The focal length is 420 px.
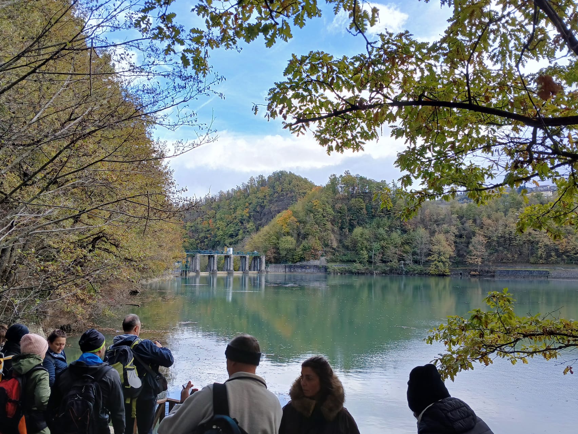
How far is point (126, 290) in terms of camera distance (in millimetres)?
16015

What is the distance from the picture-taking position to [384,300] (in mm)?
29821

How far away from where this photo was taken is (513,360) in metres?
3.53

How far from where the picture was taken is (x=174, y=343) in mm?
13352

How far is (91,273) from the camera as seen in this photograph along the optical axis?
15.9ft

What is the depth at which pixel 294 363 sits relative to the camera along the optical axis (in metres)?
11.9

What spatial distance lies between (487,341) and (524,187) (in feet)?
3.91

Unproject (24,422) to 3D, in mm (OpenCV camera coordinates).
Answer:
(-1557, 1210, 2401)

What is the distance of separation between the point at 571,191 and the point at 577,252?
70.0m

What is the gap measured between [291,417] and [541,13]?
2943 mm

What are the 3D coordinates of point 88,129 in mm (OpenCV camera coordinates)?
(-1431, -621, 2999)

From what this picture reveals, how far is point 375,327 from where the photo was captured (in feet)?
60.3

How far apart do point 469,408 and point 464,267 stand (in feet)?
243

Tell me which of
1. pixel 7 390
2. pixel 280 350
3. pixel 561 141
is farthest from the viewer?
pixel 280 350

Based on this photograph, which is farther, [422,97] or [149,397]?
[149,397]

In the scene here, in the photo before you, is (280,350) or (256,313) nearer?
(280,350)

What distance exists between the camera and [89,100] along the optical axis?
9.71ft

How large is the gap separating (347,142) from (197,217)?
3.54 metres

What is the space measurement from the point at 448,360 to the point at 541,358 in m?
12.2

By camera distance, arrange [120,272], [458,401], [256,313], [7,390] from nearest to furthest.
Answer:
[458,401], [7,390], [120,272], [256,313]

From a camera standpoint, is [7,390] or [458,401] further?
[7,390]

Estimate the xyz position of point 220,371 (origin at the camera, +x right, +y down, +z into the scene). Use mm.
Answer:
(-1703, 3860, 10397)

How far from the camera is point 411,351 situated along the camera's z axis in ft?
45.2
